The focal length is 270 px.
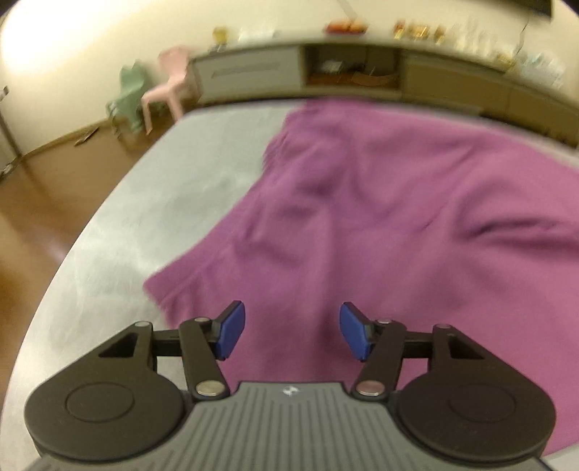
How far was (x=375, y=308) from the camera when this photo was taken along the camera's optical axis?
6.63 inches

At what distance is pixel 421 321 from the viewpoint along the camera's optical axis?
157mm

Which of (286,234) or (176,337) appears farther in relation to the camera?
(286,234)

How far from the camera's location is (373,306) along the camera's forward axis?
0.556ft

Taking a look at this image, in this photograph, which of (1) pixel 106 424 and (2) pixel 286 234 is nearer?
(1) pixel 106 424

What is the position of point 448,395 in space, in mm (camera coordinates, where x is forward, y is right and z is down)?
(53, 40, 38)

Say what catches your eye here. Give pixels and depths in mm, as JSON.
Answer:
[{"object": "low cabinet", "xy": [355, 73], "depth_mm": 1142}, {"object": "pink chair", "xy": [168, 87], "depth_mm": 1317}, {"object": "purple garment", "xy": [380, 203], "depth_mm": 221}, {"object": "grey desk", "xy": [174, 188], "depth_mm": 285}]

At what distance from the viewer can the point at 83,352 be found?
0.167m

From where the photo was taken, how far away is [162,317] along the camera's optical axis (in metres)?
0.183

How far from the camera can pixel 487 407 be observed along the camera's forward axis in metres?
0.046

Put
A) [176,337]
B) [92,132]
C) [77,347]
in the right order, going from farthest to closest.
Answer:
[92,132], [77,347], [176,337]

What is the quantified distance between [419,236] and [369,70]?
4.591ft

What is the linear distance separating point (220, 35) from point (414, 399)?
72.63 inches

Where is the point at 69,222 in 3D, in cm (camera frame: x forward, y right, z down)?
(108.6, -118.1, -13.7)

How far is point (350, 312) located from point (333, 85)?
4.330 feet

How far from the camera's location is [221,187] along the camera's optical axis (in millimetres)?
272

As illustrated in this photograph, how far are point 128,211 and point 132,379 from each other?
0.904ft

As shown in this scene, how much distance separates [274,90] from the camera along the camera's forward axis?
1.222 m
